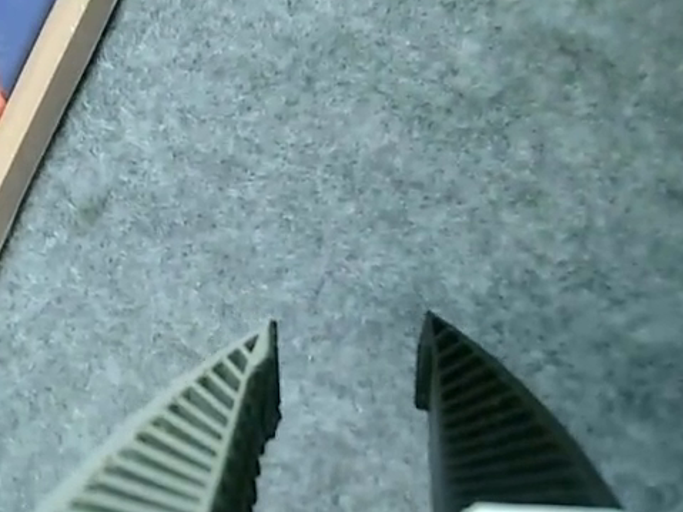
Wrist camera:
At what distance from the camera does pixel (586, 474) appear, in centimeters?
Close to 8.6 centimeters.

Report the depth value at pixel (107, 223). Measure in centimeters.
Close to 17.5 centimeters.

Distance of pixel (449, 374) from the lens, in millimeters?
Estimated at 109 millimeters.

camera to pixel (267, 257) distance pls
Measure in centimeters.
The depth is 16.5 centimeters.

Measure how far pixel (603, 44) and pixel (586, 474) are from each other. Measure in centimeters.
Around 10.1 centimeters, point to point.

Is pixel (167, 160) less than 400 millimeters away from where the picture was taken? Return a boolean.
true

